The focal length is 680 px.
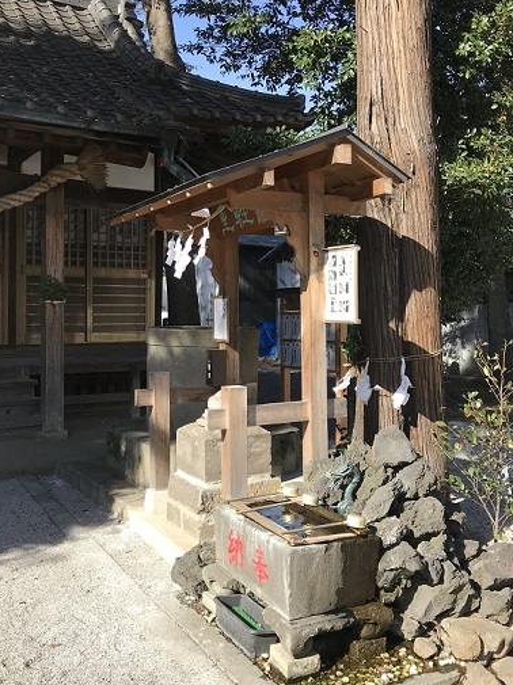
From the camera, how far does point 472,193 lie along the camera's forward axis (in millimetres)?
6749

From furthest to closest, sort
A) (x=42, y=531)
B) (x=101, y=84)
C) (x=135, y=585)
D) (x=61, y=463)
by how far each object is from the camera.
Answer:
1. (x=101, y=84)
2. (x=61, y=463)
3. (x=42, y=531)
4. (x=135, y=585)

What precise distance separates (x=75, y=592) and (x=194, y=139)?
578 centimetres

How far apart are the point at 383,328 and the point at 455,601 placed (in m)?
2.16

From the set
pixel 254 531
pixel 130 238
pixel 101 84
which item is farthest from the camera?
pixel 130 238

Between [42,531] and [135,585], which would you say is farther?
[42,531]

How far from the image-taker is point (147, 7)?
12.4 m

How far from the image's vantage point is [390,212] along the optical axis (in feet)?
17.4

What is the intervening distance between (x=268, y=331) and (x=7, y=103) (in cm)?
1461

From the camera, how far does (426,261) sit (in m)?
5.25

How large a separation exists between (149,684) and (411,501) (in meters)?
1.72

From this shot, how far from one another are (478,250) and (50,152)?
5422mm

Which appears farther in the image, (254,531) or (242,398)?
(242,398)

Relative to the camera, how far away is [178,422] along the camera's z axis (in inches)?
265

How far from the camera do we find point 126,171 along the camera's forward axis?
9531 mm

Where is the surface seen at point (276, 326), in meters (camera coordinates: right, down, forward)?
(0.61, -0.50, 20.89)

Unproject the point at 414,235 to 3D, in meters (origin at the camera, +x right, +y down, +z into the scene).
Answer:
(1.24, -0.84, 5.28)

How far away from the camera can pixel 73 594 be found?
4.42 meters

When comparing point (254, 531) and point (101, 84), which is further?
point (101, 84)

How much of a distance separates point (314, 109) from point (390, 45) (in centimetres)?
280

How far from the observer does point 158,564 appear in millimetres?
4912

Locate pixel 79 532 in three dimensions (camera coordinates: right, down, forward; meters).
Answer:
(-1.43, 1.53, 5.59)

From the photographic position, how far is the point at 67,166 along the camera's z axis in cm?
821
